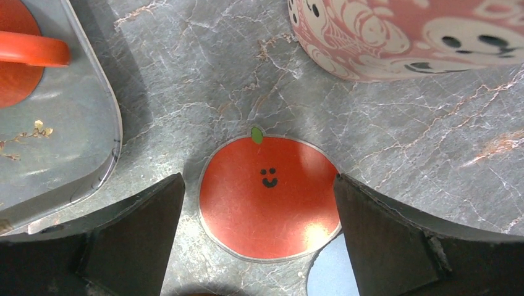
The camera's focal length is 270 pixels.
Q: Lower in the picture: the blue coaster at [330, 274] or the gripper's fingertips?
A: The blue coaster at [330, 274] is lower in the picture.
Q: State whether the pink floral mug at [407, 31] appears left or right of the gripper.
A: Right, that's it.
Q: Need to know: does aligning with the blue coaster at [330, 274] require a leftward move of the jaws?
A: No.
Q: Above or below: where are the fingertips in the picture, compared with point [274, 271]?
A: In the picture, the fingertips are above point [274, 271].
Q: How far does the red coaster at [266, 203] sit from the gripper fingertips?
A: 1.9 cm, roughly.
